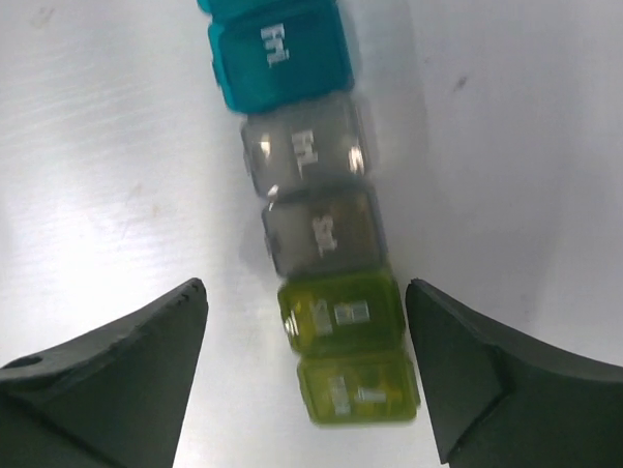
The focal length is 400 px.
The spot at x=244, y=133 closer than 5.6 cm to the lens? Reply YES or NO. NO.
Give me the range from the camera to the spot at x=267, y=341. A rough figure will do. It's 17 cm away.
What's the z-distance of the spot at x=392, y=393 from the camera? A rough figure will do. Roughly 14 cm.
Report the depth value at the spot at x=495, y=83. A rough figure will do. 13 cm.
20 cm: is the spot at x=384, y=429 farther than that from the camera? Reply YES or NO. NO.
